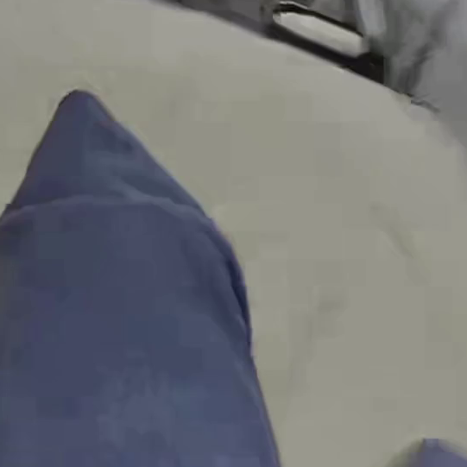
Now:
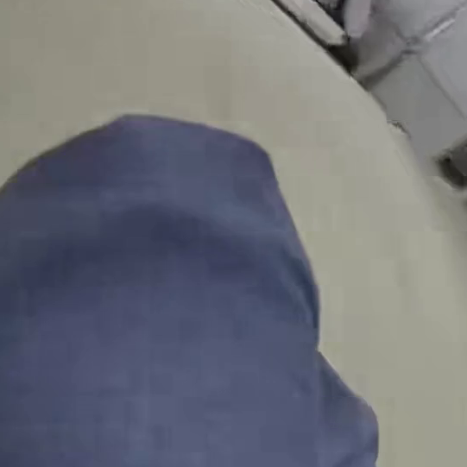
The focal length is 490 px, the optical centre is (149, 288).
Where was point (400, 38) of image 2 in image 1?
[422, 24]
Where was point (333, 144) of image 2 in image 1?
[300, 135]
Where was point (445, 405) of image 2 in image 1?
out of view
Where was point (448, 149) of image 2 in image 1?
out of view
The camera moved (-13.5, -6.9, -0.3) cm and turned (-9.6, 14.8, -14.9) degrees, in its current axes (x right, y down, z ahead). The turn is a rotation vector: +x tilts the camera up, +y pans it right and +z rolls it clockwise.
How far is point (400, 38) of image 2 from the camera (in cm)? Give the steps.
In image 1: (422, 24)
Lens distortion: too large to triangulate
Depth by eye: about 305.8 cm
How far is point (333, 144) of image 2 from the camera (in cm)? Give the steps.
In image 1: (300, 135)
Lens distortion: too large to triangulate
Depth by eye: about 56.7 cm
